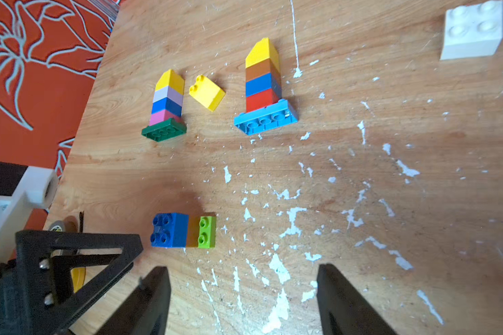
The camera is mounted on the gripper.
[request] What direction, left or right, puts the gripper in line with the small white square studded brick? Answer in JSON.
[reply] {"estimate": "right"}
